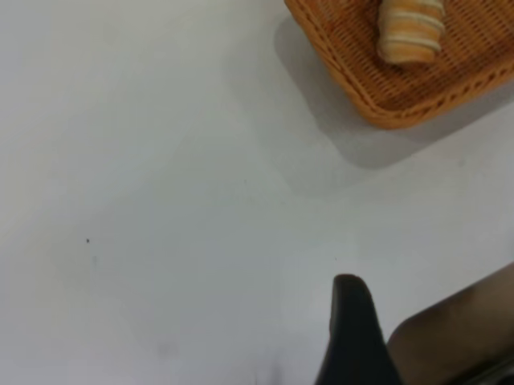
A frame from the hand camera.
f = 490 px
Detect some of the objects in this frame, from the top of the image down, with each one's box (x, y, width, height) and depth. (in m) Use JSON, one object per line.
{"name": "brown wicker basket", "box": [285, 0, 229, 129], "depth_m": 0.494}
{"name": "bread roll", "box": [378, 0, 67, 65], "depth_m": 0.458}

